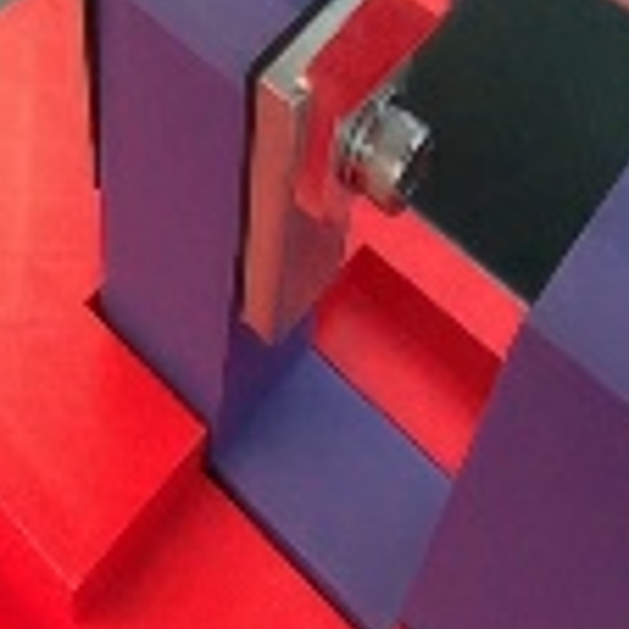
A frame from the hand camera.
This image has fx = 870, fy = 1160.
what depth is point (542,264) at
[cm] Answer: about 26.1 centimetres
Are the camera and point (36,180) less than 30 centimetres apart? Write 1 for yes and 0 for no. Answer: 1
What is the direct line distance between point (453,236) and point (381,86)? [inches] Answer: about 6.3 inches
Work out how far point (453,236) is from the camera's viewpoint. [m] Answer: about 0.271 metres
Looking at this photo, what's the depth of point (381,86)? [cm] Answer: about 11.3 centimetres
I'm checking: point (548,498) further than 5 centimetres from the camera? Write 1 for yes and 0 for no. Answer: 1
